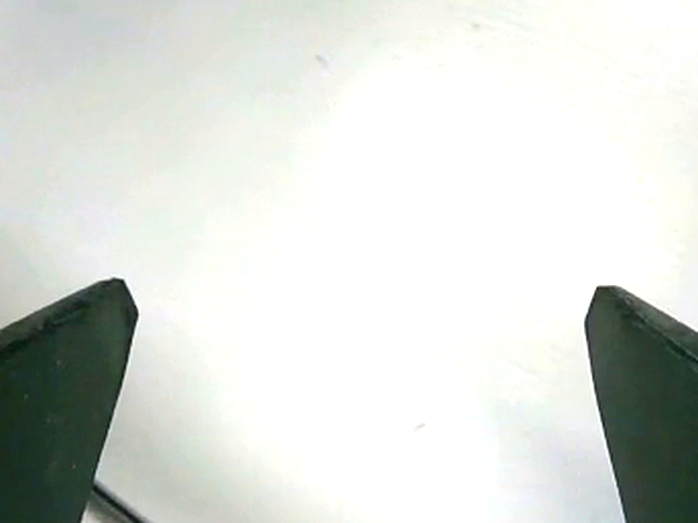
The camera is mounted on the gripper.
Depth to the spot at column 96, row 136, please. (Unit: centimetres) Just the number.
43.5
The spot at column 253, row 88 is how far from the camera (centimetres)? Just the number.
39.7
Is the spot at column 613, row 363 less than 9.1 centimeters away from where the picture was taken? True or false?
false
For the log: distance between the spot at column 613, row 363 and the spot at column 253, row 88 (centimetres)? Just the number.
29.9
